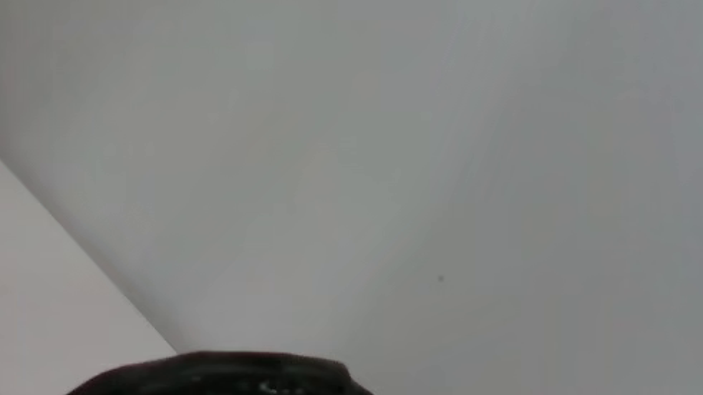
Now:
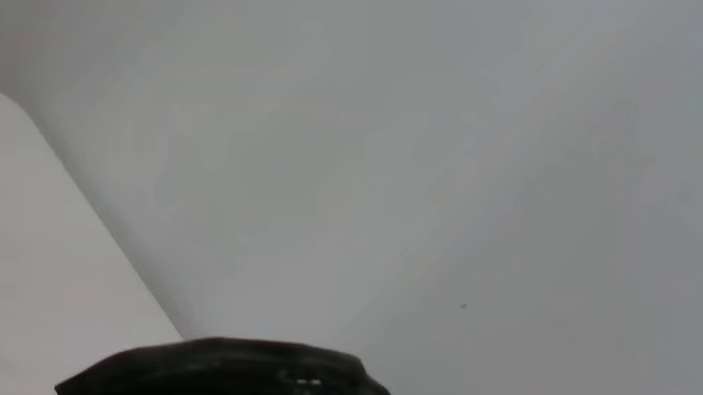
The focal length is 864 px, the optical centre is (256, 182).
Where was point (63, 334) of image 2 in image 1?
[55, 366]
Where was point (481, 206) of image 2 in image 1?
[449, 180]
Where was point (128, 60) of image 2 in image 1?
[87, 88]
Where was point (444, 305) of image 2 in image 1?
[427, 282]
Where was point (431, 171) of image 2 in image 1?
[396, 152]
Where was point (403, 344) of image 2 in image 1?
[392, 326]
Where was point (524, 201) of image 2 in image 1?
[489, 168]
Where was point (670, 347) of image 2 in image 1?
[649, 289]
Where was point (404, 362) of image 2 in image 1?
[396, 344]
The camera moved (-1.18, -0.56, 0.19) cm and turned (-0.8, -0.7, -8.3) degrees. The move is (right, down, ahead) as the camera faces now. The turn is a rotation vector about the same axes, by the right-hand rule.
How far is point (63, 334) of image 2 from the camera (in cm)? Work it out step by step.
Same point in image 1: (55, 366)
Lens distortion: small
Without the rotation = (55, 366) rotated by (0.8, 0.7, 8.3) degrees = (43, 323)
Parallax in x = 43 - 63 = -20 px
Pixels from centre = 43 - 256 = -213 px
Depth = (focal length * move right - pixels from centre * move ahead) / parallax = (864 * (-1.18) - (-213) * 0.19) / (-20) = (-1019.52 - (-40.47)) / (-20) = -979.05 / (-20) = 49.0 cm
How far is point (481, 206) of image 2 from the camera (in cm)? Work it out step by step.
Same point in image 1: (449, 180)
Lens distortion: small
Without the rotation = (449, 180) rotated by (0.8, 0.7, 8.3) degrees = (459, 197)
Parallax in x = 459 - 481 = -22 px
Pixels from centre = 459 - 256 = 203 px
Depth = (focal length * move right - pixels from centre * move ahead) / parallax = (864 * (-1.18) - 203 * 0.19) / (-22) = (-1019.52 - 38.57) / (-22) = -1058.09 / (-22) = 48.1 cm
